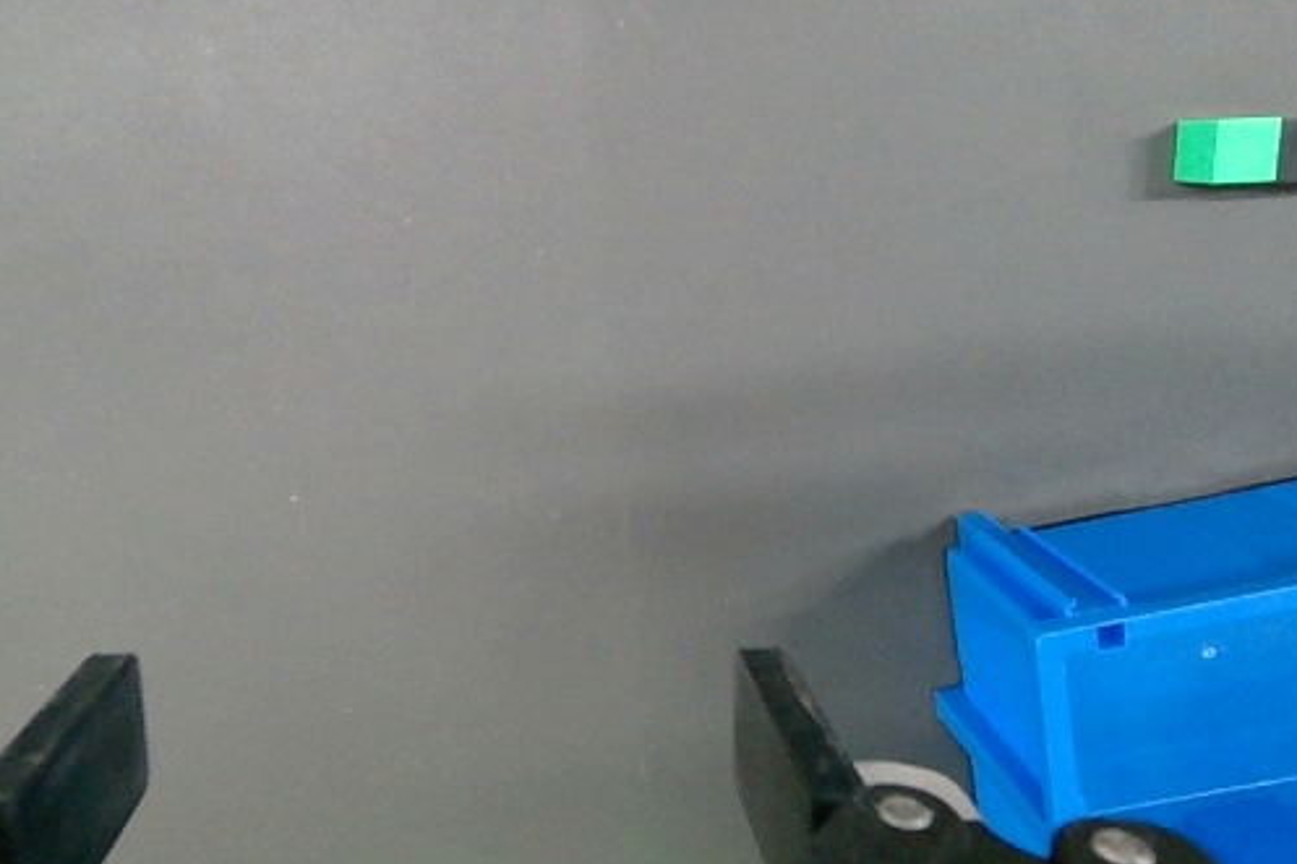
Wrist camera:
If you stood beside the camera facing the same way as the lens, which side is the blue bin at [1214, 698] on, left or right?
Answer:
Right.
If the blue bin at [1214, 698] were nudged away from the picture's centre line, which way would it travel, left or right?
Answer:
Right.
